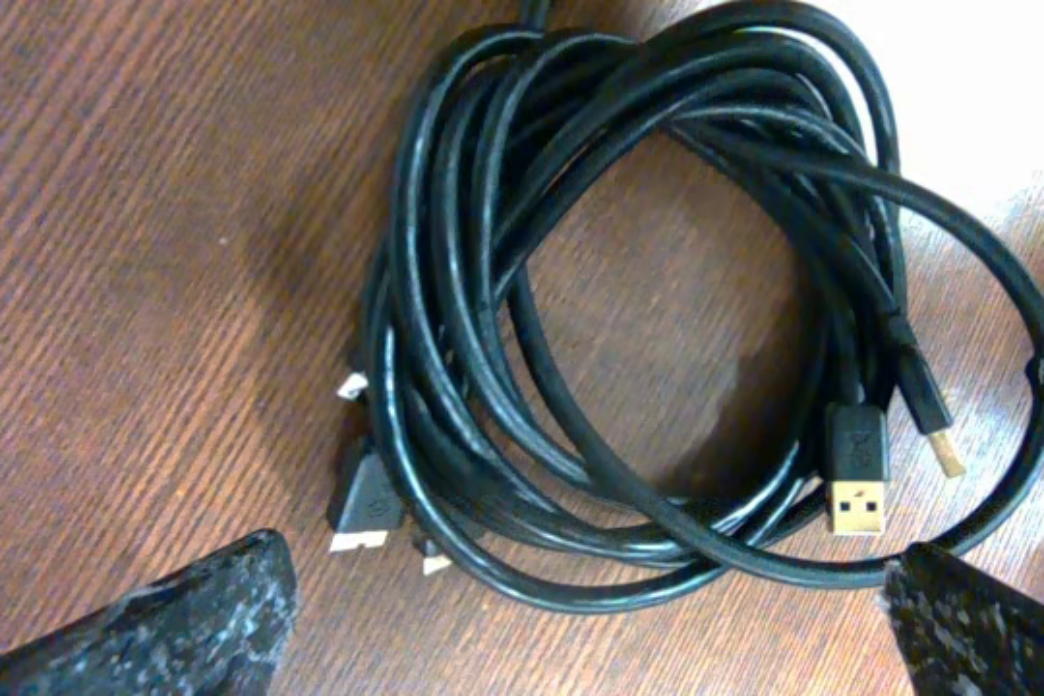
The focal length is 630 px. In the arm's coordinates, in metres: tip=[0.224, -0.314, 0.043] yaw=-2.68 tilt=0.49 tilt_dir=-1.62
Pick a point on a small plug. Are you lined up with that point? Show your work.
Small plug: pixel (366, 503)
Going straight down, the gripper lands at: (556, 505)
Offset right in the picture ~ -0.039 m
Offset up in the picture ~ 0.000 m
Picture right, in the arm's axes = (cos(yaw), sin(yaw)) = (cos(-2.68), sin(-2.68)) = (-0.895, -0.445)
Picture up, in the arm's axes = (-sin(yaw), cos(yaw)) = (0.445, -0.895)
Move = offset right * picture right + offset up * picture up = -0.039 * (-0.895, -0.445) + 0.000 * (0.445, -0.895) = (0.035, 0.017) m
New position = tip + move = (0.224, -0.314) + (0.035, 0.017) = (0.259, -0.297) m
Length of the move = sqrt(0.035**2 + 0.017**2) = 0.039 m
Lined up (within 0.02 m)? 0.039 >= 0.02, so no
